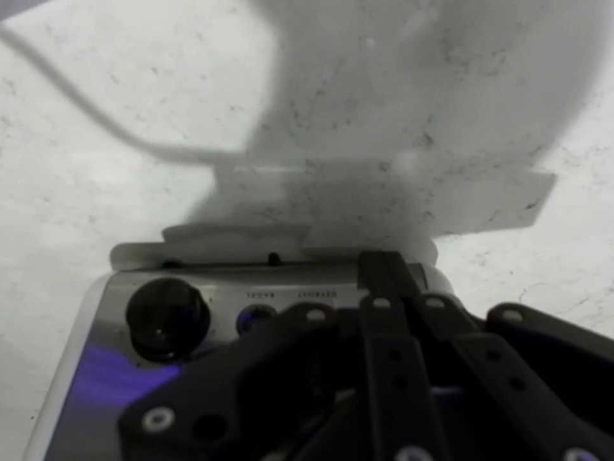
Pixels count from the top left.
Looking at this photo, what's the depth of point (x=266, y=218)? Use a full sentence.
The estimated depth of point (x=266, y=218) from the camera is 0.202 metres.
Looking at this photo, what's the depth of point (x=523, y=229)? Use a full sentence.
The estimated depth of point (x=523, y=229) from the camera is 0.208 metres.
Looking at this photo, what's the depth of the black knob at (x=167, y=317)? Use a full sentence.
The estimated depth of the black knob at (x=167, y=317) from the camera is 0.160 metres.
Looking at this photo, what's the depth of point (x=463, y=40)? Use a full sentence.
The estimated depth of point (x=463, y=40) from the camera is 0.144 metres.
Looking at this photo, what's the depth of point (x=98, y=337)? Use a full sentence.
The estimated depth of point (x=98, y=337) from the camera is 0.170 metres.
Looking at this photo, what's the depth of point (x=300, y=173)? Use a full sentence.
The estimated depth of point (x=300, y=173) from the camera is 0.183 metres.
